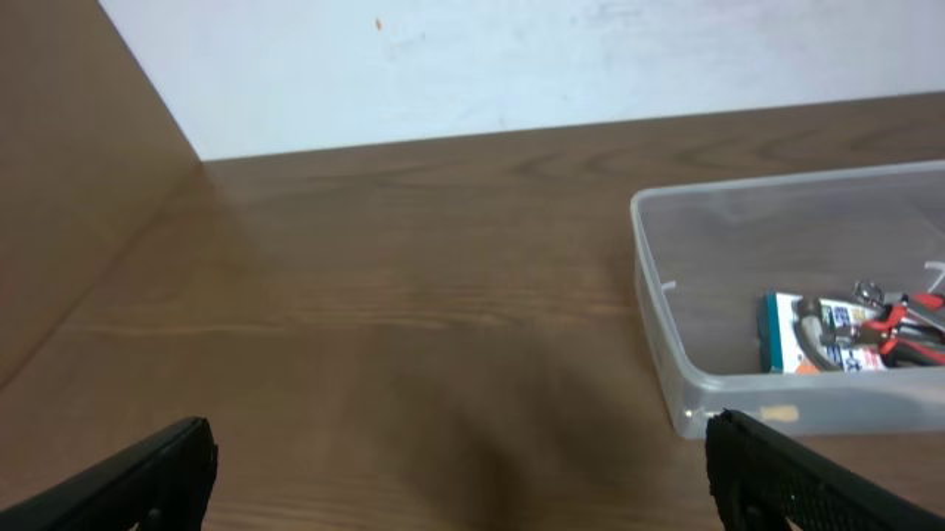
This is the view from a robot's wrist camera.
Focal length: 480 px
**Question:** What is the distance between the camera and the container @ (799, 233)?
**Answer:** 16.7in.

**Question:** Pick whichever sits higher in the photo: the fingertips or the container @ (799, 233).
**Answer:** The container @ (799, 233).

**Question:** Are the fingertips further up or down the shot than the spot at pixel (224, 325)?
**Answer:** Down.

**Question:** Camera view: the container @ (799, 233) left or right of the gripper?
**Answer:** Right.

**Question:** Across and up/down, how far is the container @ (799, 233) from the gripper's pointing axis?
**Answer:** Right by 11.3in, down by 3.5in.

